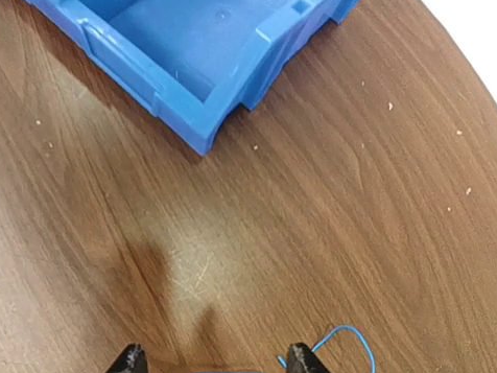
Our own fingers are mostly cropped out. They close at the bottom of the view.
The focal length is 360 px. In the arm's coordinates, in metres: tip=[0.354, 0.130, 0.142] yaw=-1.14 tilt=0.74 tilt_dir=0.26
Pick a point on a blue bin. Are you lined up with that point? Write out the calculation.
Blue bin: pixel (192, 14)
Spot straight below the gripper: (187, 320)
Offset right in the image ≈ 0.002 m
Offset up in the image ≈ 0.238 m
Image right, in the arm's axes = (cos(yaw), sin(yaw)) = (cos(-1.14), sin(-1.14)) = (0.418, -0.909)
Image up, in the arm's axes = (-sin(yaw), cos(yaw)) = (0.909, 0.418)
Move = offset right × image right + offset up × image up = 0.002 × (0.418, -0.909) + 0.238 × (0.909, 0.418) = (0.217, 0.098) m
New position = tip + move = (0.354, 0.130) + (0.217, 0.098) = (0.571, 0.228) m
Distance to move = √(0.217² + 0.098²) = 0.238 m
Lined up (within 0.02 m)? 0.238 ≥ 0.02, so no
